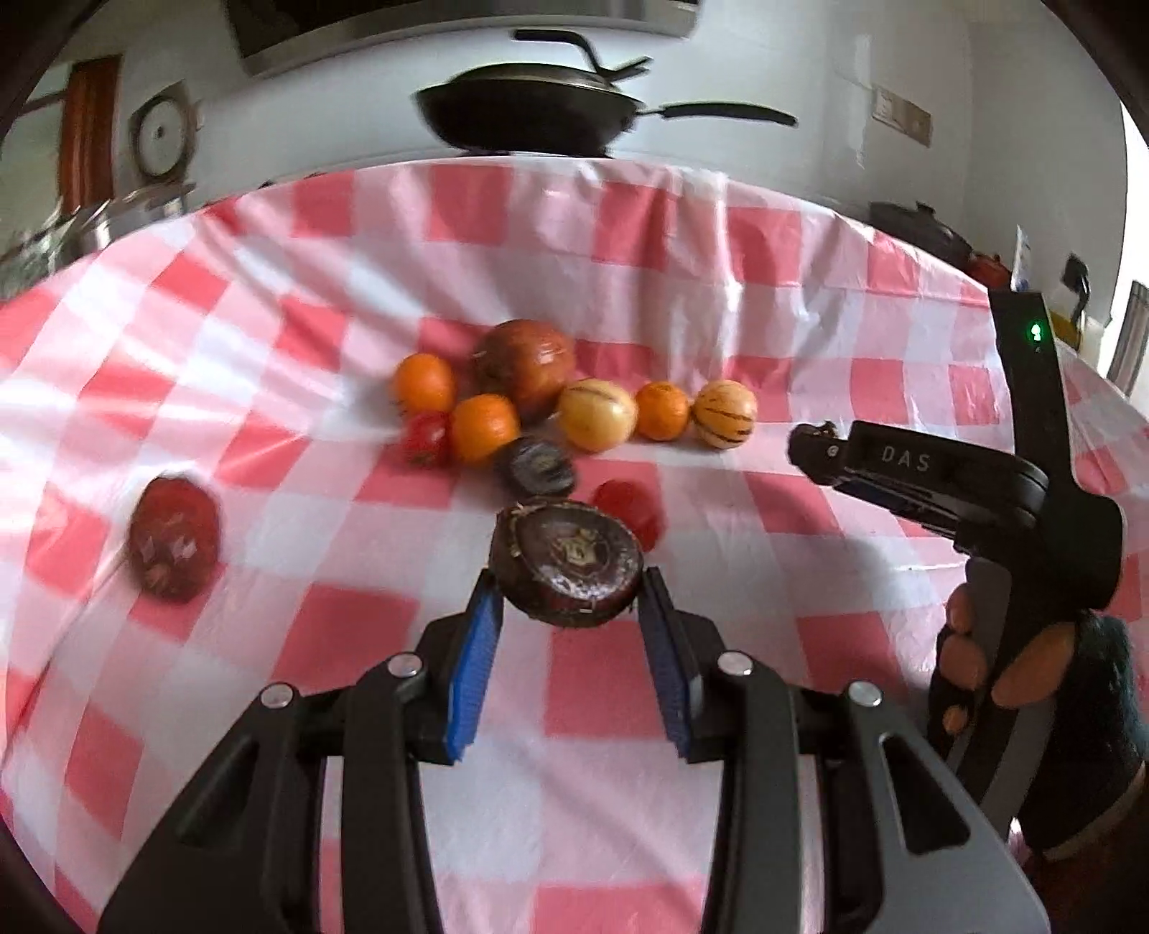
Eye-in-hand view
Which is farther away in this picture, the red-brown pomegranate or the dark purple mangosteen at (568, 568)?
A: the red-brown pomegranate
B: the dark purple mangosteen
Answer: A
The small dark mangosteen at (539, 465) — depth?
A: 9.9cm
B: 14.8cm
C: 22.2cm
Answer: C
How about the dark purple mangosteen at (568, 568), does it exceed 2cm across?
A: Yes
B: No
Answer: A
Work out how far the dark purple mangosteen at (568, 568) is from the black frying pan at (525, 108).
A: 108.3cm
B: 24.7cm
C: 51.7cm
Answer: C
